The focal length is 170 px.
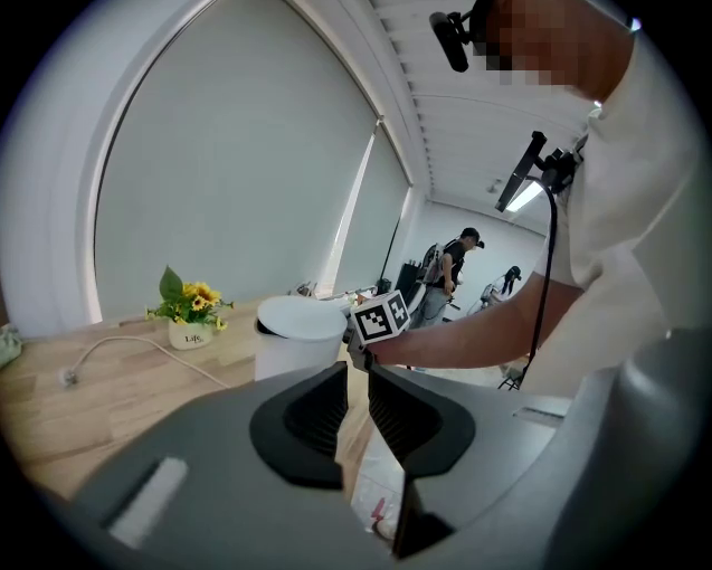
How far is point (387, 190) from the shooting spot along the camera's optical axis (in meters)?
2.272

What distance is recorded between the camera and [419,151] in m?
2.111

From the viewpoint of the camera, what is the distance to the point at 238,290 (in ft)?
3.158

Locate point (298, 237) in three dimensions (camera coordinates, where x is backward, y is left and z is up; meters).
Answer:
(-1.265, 0.449, 0.374)

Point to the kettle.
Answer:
(295, 334)

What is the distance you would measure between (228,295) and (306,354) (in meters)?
1.029

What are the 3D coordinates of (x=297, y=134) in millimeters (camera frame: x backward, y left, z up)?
(-866, 390, 1001)

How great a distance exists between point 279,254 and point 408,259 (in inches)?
128.25

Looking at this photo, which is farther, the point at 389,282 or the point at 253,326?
the point at 389,282

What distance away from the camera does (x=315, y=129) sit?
0.946 meters

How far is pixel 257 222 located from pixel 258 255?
212mm

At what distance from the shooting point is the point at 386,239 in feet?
9.520

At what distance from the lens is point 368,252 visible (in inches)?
96.06

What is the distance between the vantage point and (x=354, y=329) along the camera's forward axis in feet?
0.910

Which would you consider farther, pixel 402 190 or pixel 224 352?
pixel 402 190

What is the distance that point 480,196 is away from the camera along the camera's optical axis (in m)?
2.784

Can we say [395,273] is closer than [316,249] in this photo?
No

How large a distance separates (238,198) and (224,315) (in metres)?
0.638
